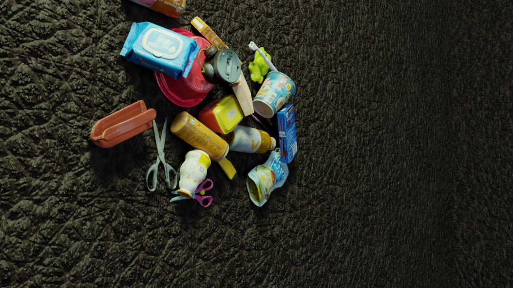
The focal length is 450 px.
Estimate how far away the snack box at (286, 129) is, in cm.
130.2
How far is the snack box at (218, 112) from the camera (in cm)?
110.6
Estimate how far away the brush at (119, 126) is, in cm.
89.9
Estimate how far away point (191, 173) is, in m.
1.001
